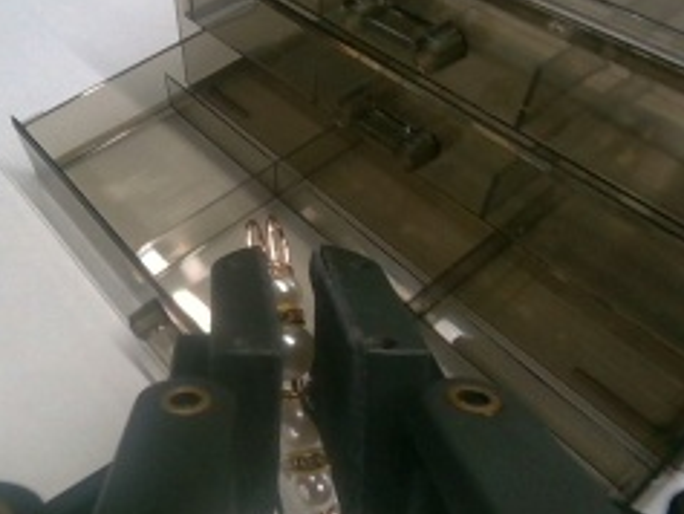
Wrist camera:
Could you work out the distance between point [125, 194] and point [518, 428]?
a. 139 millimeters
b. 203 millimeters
b.
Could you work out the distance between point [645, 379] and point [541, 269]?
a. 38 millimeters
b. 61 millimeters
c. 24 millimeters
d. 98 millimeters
a.
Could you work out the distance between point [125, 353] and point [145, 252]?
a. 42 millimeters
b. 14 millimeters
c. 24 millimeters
a.
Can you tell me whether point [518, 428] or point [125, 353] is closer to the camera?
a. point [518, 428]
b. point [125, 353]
a.
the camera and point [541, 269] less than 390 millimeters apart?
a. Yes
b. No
a.
